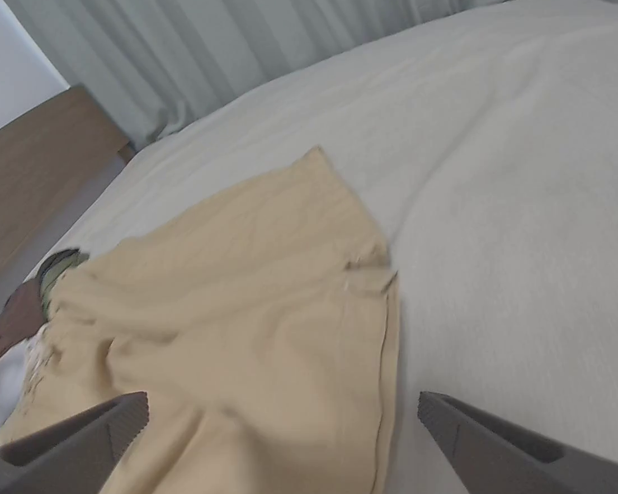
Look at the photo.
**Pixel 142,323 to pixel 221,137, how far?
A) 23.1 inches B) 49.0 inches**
A

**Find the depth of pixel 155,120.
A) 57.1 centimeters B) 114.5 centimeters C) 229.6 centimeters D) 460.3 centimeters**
B

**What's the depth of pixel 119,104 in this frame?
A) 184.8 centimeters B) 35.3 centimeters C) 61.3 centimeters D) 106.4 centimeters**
D

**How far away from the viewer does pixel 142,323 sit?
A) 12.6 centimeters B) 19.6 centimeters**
B

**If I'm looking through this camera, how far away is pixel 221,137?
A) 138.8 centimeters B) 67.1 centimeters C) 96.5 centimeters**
B

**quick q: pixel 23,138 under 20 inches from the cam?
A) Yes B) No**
B

